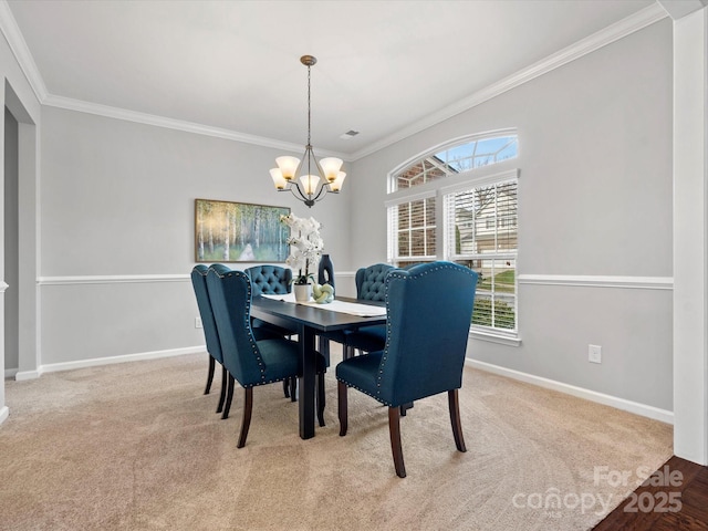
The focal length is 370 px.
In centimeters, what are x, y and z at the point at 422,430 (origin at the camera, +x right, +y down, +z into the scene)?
(43, 104, 232)

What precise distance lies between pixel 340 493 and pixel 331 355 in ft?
8.39

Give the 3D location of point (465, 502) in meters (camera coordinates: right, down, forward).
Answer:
(0.48, 1.03, 1.60)

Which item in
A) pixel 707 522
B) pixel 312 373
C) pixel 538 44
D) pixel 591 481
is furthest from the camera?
pixel 538 44

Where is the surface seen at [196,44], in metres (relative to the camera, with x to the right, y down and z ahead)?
(-1.19, -1.66, 2.78)

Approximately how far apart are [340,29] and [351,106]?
129 cm

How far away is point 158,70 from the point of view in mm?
3158

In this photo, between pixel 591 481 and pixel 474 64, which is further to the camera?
pixel 474 64

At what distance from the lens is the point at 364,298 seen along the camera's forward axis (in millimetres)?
3527

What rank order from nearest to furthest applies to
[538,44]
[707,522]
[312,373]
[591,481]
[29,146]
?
[707,522]
[591,481]
[312,373]
[538,44]
[29,146]

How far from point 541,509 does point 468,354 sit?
236cm

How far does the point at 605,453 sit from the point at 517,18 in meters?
2.76

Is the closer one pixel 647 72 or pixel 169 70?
pixel 647 72

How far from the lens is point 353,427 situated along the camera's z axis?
2.36m

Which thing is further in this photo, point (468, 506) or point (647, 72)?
point (647, 72)

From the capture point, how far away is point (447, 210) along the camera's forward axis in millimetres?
4086

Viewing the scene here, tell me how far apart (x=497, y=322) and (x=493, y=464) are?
72.4 inches

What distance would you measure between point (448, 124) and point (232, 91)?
2.24 metres

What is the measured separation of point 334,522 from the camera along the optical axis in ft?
4.89

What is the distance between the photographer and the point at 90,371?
12.0 ft

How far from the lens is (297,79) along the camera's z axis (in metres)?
3.31

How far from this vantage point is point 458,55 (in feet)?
9.66

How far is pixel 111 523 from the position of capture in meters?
1.49
